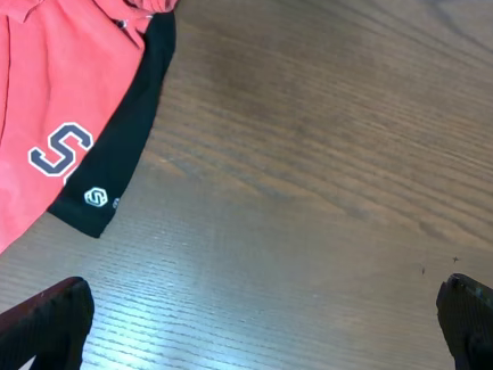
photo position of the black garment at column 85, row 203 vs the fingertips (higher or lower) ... Higher
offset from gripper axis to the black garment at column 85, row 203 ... Left: 15.8 cm, down: 9.9 cm
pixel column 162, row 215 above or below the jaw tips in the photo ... Above
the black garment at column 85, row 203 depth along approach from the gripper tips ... 20.3 cm
